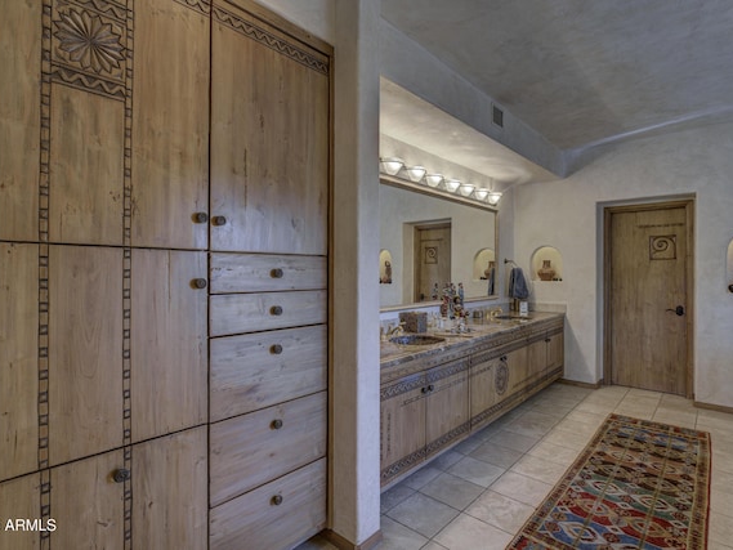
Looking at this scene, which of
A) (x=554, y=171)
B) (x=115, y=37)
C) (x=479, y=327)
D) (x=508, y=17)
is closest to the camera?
(x=115, y=37)

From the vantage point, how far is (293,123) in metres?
1.86

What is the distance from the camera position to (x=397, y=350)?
254 cm

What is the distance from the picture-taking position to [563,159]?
15.6 ft

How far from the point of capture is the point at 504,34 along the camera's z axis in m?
2.45

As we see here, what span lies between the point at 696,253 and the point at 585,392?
6.28ft

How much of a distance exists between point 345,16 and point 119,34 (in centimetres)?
106

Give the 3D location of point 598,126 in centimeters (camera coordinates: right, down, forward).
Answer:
(235, -150, 391)

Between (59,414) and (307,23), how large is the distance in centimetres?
187

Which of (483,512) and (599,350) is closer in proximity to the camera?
(483,512)

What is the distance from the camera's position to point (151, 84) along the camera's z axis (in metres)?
1.42

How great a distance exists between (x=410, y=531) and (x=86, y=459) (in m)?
1.64

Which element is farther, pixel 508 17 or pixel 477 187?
pixel 477 187

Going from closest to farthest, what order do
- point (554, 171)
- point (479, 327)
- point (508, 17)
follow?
point (508, 17)
point (479, 327)
point (554, 171)

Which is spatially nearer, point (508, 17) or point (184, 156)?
point (184, 156)

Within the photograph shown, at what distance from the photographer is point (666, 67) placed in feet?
9.24

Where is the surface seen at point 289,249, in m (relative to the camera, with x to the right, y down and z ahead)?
(-0.36, -0.12, 1.85)

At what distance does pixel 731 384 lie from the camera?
3.83m

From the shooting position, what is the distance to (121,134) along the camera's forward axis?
135 centimetres

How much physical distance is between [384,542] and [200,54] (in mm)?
2426

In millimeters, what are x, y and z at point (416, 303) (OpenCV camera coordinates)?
(471, 264, 3642)

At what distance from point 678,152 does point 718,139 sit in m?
0.33

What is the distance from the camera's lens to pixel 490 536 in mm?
2081
